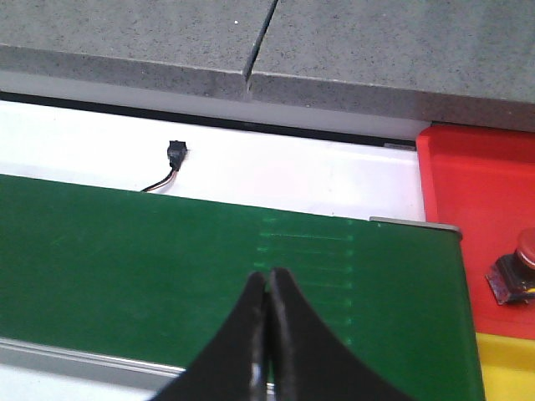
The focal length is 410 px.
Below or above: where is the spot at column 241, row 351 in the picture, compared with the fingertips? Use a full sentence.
The spot at column 241, row 351 appears below the fingertips in the picture.
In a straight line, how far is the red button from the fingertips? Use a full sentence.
The red button is located 31.2 centimeters from the end effector's fingertips.
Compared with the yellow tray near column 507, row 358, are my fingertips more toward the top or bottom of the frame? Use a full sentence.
The fingertips are closer to the top edge than the yellow tray near column 507, row 358.
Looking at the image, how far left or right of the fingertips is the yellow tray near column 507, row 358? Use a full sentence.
The off-center distance of the yellow tray from the gripper centerline is 19.6 centimeters right.
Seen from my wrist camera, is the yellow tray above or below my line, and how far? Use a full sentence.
From the hand camera's perspective, the yellow tray is offset from the gripper centerline by 17.9 centimeters down.
